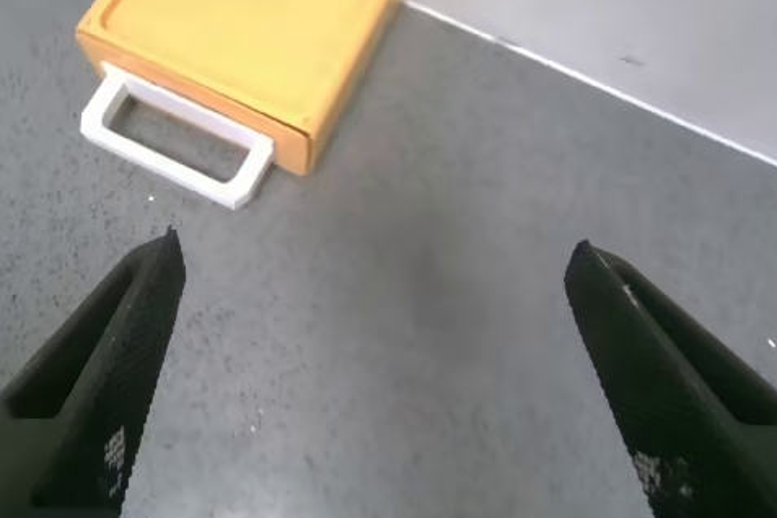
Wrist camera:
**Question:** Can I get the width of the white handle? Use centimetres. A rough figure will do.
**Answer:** 6

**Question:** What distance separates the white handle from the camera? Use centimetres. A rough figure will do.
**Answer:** 40

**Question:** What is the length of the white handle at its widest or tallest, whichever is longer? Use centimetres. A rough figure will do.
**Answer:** 15

